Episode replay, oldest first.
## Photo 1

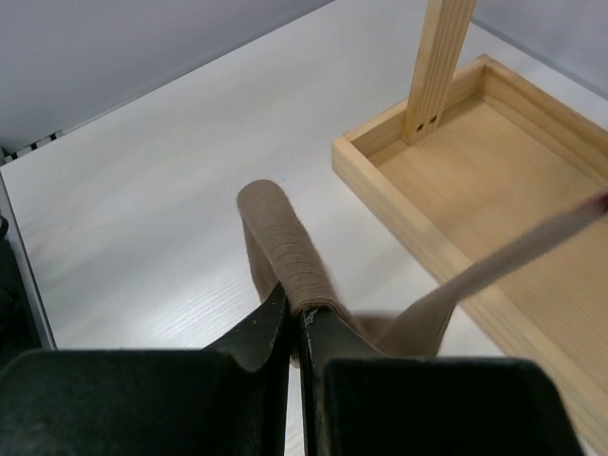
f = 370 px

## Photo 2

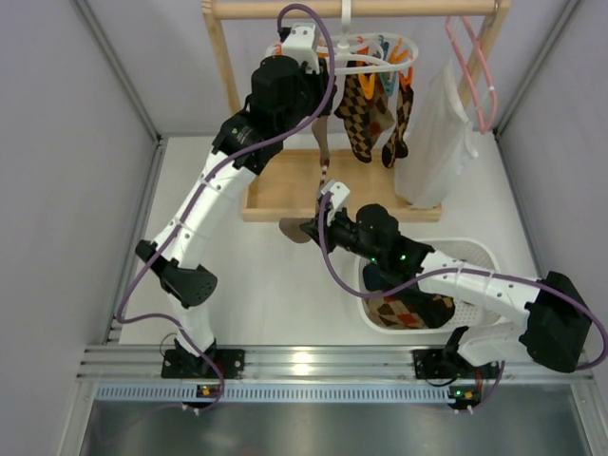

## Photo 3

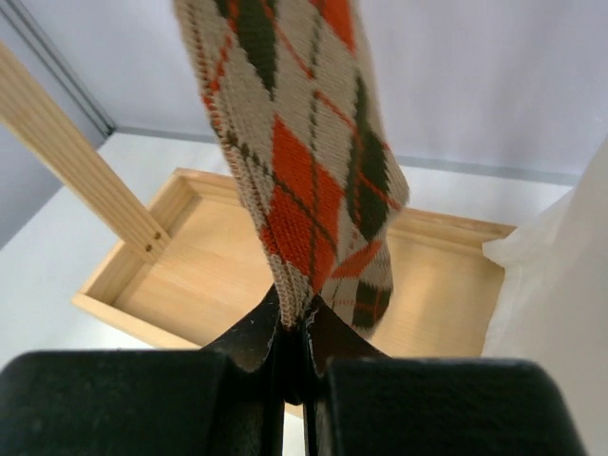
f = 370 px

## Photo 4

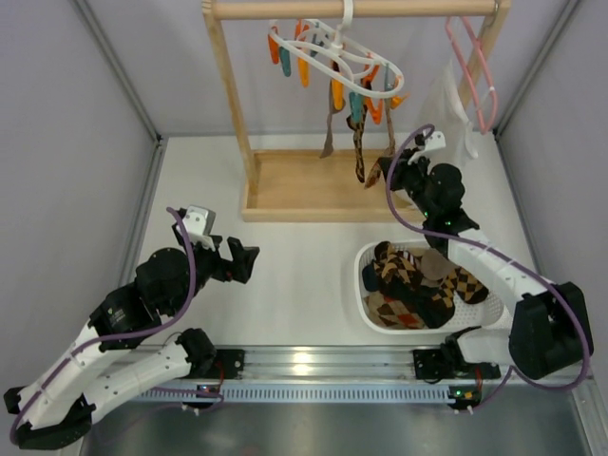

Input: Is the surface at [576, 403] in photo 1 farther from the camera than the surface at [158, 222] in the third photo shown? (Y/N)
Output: N
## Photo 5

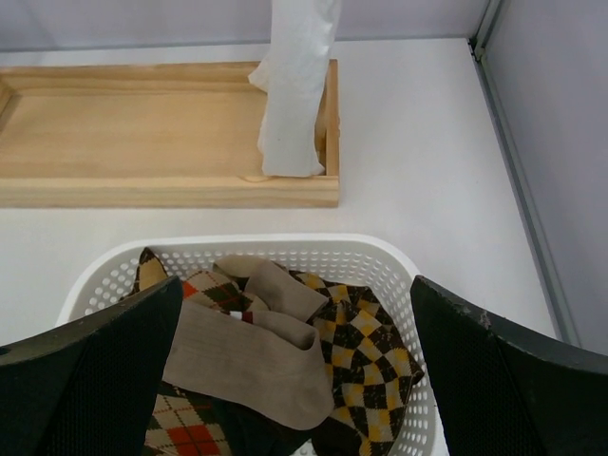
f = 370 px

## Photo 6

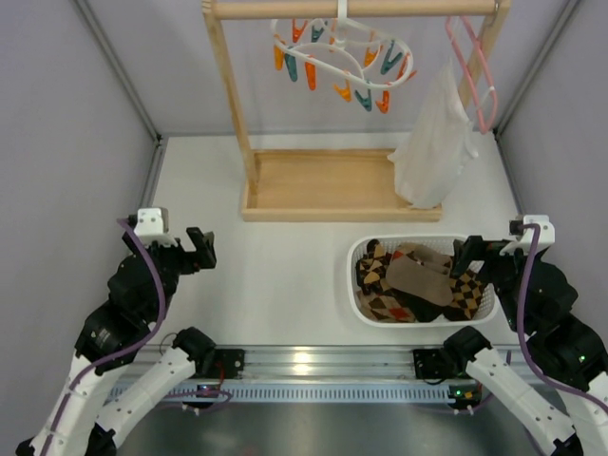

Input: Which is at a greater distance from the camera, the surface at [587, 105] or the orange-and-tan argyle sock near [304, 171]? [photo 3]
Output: the surface at [587, 105]
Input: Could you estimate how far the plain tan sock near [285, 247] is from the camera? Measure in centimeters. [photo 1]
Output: 14.5 centimeters
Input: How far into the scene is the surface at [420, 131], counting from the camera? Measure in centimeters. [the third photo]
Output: 50.7 centimeters
